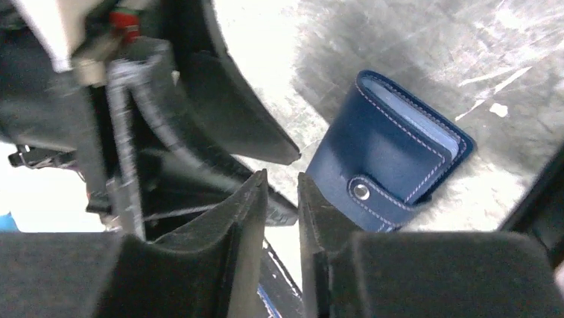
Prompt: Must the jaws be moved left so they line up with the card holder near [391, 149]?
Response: no

